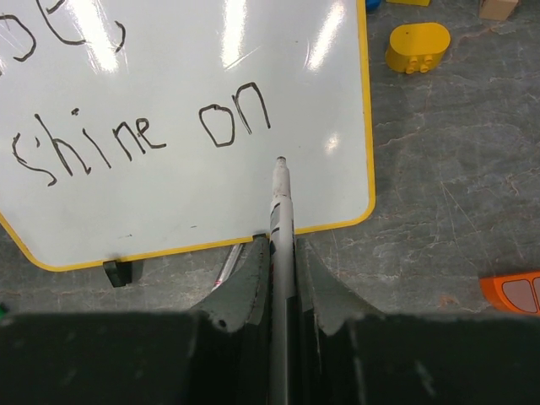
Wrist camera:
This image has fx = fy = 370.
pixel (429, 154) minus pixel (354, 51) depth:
12.1 cm.
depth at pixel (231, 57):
26.9 cm.
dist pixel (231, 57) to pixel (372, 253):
22.8 cm.
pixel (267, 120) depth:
29.4 cm.
